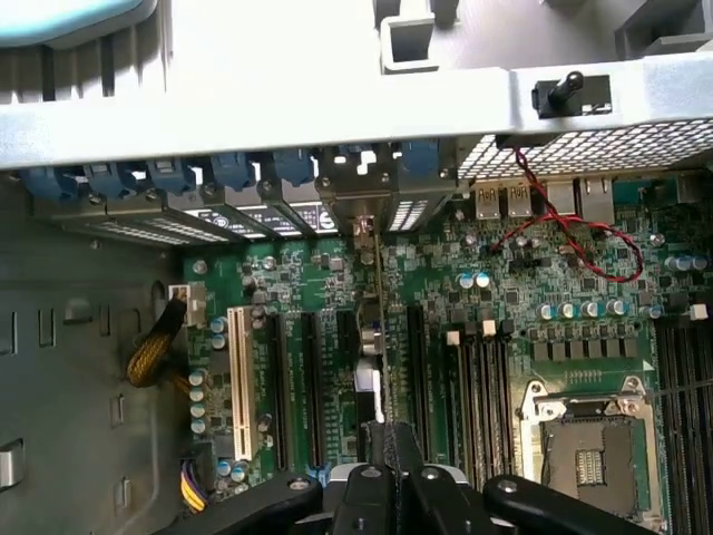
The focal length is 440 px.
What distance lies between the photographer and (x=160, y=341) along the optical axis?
0.20 metres

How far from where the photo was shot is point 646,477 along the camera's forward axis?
0.823 ft

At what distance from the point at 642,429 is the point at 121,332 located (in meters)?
0.29

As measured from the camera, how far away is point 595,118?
0.11m

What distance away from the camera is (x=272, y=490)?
0.09 meters

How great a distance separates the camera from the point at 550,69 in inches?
4.35

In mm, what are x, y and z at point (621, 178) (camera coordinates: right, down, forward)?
(145, -51, 237)

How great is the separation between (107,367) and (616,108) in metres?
0.21

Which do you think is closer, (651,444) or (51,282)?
(51,282)

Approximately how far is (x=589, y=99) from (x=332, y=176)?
8.1cm

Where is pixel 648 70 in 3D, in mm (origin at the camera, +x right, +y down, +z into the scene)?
(74, -51, 109)

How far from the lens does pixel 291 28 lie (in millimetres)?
285

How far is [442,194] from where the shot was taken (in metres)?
0.16

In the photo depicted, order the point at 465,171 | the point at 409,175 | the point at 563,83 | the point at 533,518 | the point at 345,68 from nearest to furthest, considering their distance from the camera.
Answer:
1. the point at 533,518
2. the point at 563,83
3. the point at 409,175
4. the point at 465,171
5. the point at 345,68

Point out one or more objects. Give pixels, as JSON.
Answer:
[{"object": "red wire", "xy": [569, 240]}, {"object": "gpu", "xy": [380, 333]}]

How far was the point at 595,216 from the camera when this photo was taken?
22.8 cm

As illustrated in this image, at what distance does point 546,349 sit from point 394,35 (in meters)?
0.20

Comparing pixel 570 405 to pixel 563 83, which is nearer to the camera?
pixel 563 83
